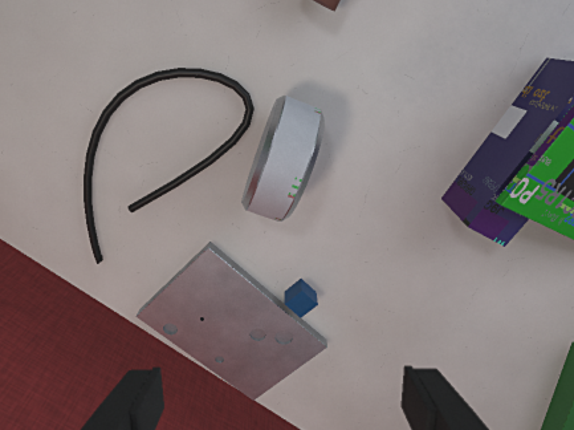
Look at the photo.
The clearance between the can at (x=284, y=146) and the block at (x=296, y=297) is 0.09 m.
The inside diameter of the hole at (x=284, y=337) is 0.02 m.
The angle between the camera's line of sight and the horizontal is 67°.
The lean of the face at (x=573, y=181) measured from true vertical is 68°.
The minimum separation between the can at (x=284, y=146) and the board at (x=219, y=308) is 0.07 m.
